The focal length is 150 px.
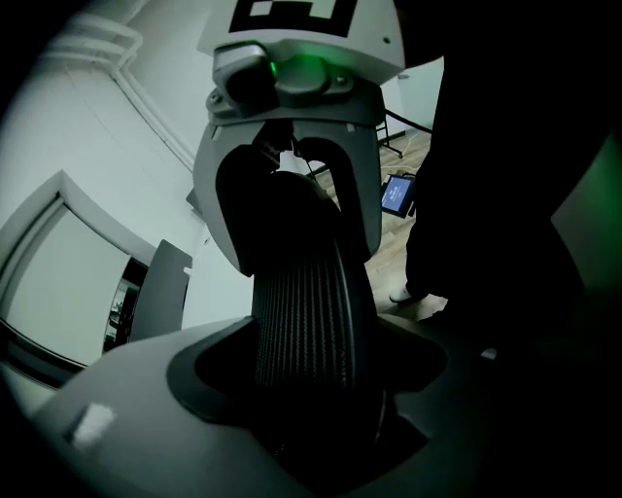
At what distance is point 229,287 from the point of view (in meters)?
0.597

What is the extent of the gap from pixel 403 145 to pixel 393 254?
198.7 cm

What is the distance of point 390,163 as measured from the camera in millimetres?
1734

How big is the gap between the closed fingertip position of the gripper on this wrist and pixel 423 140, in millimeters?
3024

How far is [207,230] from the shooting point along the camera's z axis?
100.7cm

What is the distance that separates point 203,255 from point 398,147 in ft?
9.336

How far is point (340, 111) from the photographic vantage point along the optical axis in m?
0.080

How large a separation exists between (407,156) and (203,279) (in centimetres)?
266.8

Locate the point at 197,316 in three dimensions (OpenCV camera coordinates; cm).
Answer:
(-56.1, 34.6, 57.8)

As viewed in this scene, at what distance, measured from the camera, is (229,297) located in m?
0.569

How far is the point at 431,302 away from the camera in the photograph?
85.7 cm

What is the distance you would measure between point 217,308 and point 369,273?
3.585ft

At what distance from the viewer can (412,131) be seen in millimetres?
1858

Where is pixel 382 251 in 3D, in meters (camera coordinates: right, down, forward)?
(0.624, 0.040, 1.207)

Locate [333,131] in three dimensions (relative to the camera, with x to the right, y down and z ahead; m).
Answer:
(0.016, -0.082, 0.088)

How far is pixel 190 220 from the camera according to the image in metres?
1.034

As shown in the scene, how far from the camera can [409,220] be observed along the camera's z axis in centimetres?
122.8

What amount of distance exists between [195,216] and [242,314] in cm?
112.0

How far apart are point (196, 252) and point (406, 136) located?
333.4 centimetres
